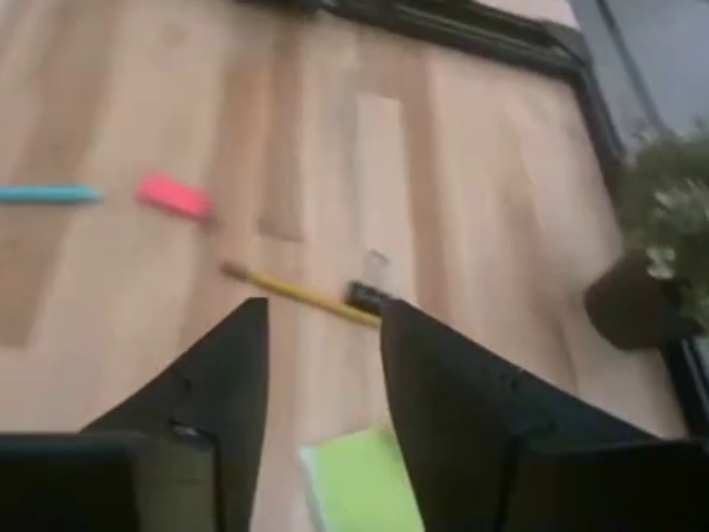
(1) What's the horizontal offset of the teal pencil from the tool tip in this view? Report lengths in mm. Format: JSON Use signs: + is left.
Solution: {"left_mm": 150}
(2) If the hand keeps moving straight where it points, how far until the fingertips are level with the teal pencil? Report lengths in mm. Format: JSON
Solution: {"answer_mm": 284}
